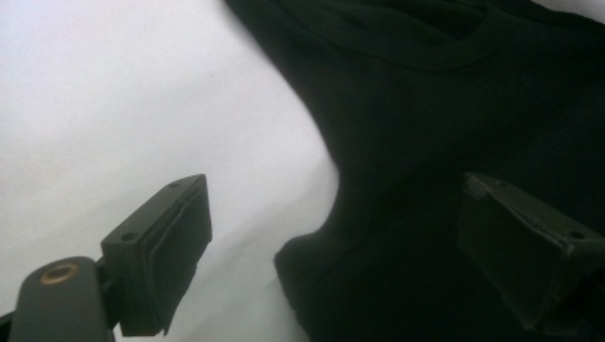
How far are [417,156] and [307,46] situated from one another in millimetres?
90

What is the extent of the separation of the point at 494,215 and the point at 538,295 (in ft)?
0.066

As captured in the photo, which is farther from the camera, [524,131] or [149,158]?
[524,131]

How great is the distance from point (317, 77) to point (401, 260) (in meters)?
0.105

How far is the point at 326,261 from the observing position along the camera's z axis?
0.123 metres

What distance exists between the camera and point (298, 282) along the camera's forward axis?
117 mm

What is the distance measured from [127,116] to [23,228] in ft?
0.207

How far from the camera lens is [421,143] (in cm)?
16.3

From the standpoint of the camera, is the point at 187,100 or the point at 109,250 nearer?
the point at 109,250

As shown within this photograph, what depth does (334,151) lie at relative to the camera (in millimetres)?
156

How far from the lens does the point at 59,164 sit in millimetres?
136

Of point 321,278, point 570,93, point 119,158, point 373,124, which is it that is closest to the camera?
point 321,278

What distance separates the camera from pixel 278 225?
5.50 inches

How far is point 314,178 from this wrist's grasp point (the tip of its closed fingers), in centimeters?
3.8

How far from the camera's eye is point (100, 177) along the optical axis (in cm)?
13.6

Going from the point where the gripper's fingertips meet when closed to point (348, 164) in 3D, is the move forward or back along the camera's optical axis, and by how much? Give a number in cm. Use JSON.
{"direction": "forward", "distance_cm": 3.9}

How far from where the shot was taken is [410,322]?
11.7cm

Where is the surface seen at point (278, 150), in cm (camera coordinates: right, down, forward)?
(-1.2, -1.0, 15.5)

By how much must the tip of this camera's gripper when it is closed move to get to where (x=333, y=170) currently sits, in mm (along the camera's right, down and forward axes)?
(5, -8, 39)

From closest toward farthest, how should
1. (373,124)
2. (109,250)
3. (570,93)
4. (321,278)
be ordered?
(109,250), (321,278), (373,124), (570,93)

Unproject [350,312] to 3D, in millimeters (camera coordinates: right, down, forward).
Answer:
(18, 52, 114)

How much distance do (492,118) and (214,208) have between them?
160 mm

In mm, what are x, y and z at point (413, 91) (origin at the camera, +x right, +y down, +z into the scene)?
(64, -46, 179)

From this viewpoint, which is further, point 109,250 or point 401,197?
point 401,197

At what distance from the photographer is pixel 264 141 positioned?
0.156m

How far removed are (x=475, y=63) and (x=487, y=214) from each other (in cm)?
14.9

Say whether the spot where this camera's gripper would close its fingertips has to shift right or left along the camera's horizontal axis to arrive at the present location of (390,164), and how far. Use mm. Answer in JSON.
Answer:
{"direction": "right", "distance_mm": 34}
